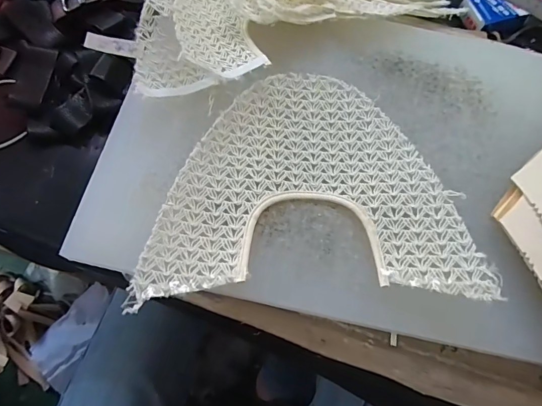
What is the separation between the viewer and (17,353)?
90.4 cm

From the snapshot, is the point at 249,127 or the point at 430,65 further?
the point at 430,65

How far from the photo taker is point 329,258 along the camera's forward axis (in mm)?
276

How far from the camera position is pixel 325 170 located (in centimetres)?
29.3

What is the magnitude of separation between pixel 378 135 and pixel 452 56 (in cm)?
12.5

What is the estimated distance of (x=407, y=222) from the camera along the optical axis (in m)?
0.276

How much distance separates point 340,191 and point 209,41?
5.82 inches

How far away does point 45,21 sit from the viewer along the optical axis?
0.347 meters

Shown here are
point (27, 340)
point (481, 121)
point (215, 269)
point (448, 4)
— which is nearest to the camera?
point (215, 269)

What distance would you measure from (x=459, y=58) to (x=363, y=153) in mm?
147

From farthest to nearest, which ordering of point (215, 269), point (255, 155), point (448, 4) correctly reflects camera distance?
1. point (448, 4)
2. point (255, 155)
3. point (215, 269)

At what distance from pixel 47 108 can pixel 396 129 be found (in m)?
0.279

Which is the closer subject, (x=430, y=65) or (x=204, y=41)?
(x=204, y=41)

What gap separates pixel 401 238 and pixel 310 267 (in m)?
0.064

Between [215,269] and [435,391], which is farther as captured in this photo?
[435,391]

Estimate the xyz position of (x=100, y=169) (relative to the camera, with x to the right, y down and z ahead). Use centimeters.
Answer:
(-11.9, -2.4, 27.5)

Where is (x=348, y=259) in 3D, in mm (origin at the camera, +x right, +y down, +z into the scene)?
(52, 37, 276)

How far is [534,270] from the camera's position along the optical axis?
0.883 feet

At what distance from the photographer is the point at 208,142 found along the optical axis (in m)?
0.279

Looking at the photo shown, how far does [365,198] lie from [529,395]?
167 millimetres

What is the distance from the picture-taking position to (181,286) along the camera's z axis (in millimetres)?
249

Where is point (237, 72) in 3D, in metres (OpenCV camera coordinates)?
(-0.024, -0.093, 0.272)

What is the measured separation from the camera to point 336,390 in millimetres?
418
